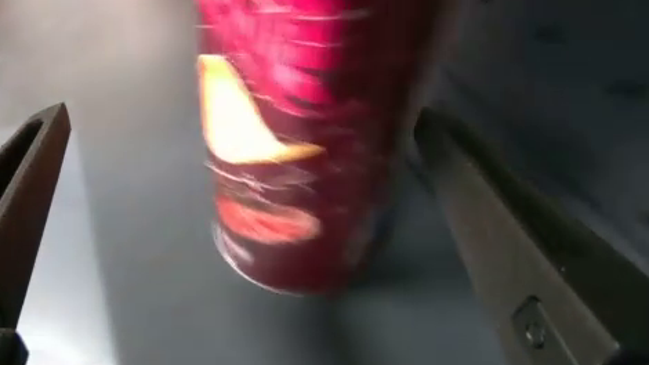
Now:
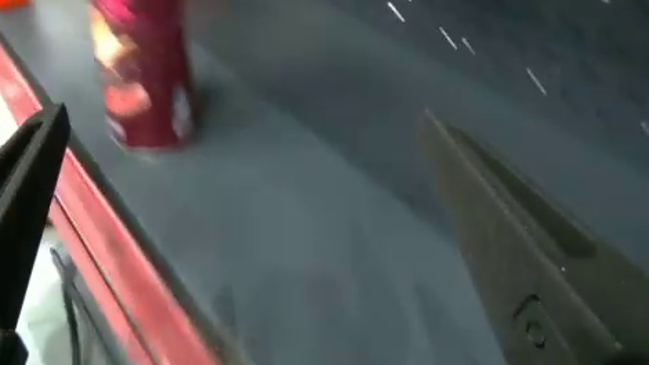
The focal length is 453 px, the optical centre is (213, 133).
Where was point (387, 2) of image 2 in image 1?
hidden
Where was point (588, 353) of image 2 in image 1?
on the gripper
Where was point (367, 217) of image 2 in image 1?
out of view
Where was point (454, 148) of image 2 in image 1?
on the gripper
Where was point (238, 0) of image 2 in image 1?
hidden
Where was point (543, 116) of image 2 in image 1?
out of view
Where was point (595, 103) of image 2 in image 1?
out of view
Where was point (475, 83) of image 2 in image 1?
out of view
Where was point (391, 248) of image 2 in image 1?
out of view
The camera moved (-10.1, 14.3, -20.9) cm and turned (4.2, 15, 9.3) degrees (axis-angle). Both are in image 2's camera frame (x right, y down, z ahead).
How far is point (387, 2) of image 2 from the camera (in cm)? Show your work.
Same point in image 1: hidden, so can't triangulate
Depth ~ 42.0 cm
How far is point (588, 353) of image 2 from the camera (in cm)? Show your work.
Same point in image 1: it moves with the camera, so can't triangulate
Depth ~ 6.8 cm
